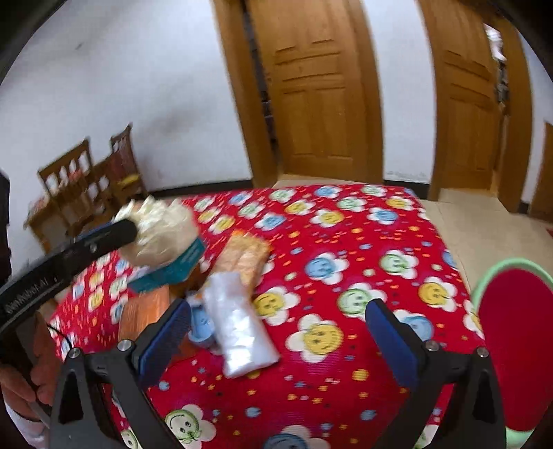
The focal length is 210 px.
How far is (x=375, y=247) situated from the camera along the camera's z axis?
20.7cm

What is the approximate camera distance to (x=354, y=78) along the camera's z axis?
41.55 inches

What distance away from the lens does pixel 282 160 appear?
183.0 cm

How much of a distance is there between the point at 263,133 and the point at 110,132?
187.9 cm

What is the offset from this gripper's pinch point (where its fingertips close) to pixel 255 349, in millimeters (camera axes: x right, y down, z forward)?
(-15, 35, -5)

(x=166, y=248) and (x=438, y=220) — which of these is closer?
(x=166, y=248)

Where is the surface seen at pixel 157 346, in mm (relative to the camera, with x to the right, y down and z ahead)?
(-50, 45, 70)

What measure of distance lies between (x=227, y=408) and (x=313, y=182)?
1711 millimetres

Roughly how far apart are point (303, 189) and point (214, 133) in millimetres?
1461

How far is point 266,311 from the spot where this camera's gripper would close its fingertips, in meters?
0.048

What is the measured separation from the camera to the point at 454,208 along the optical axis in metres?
1.091

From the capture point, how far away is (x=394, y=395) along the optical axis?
9.3 centimetres

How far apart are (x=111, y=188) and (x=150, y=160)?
0.825 m

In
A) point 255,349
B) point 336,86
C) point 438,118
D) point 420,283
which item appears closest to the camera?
point 255,349

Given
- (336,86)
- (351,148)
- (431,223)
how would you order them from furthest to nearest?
(351,148) → (336,86) → (431,223)

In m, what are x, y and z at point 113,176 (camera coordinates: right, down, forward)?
(-1.174, -0.454, 1.131)

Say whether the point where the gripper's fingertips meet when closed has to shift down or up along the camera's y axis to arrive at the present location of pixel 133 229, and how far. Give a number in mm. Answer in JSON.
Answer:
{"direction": "up", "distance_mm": 44}

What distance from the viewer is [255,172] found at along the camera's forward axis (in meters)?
1.605

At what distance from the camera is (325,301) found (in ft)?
0.552

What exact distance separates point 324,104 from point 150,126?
1570 mm

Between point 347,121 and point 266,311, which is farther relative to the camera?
point 347,121

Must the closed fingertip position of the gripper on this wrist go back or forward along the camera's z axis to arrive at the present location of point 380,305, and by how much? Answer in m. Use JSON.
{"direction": "back", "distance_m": 0.030}

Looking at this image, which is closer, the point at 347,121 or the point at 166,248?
the point at 166,248

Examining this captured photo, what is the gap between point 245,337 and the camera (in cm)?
12.6

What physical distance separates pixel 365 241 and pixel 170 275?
7.66 inches

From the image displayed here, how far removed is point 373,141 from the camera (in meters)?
1.154

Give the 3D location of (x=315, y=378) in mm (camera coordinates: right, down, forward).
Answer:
(26, 92, 118)
